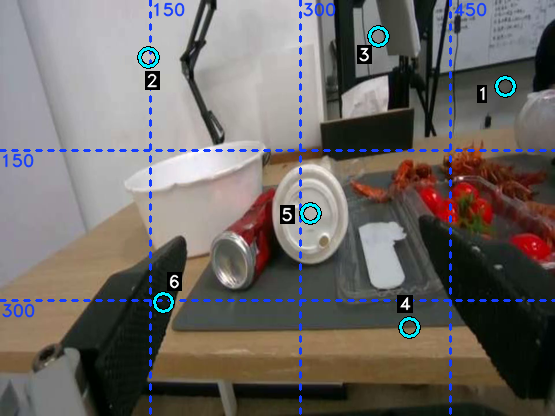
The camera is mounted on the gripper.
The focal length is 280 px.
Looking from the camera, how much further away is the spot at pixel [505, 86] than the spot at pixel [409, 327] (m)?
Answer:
2.263 metres
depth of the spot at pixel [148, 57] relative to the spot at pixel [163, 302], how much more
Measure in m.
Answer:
0.771 metres
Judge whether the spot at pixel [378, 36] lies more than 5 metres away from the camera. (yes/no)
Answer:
no
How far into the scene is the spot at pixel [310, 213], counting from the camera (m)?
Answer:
0.330 metres
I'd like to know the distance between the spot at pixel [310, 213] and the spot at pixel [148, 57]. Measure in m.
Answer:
0.781 metres
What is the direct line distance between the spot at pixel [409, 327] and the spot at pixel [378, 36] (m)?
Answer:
2.581 metres
